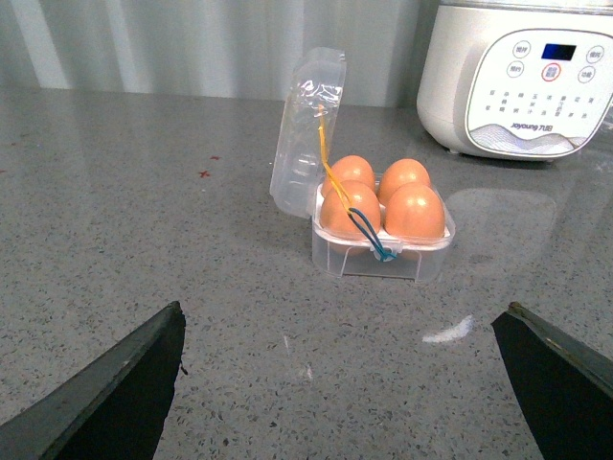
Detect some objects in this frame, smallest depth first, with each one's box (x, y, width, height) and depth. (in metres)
- brown egg: [384, 182, 61, 61], 0.251 m
- brown egg: [320, 180, 61, 61], 0.258 m
- clear plastic egg carton: [312, 185, 143, 98], 0.260 m
- brown egg: [321, 155, 54, 42], 0.291 m
- brown egg: [377, 158, 54, 48], 0.294 m
- white rice cooker: [418, 0, 195, 160], 0.406 m

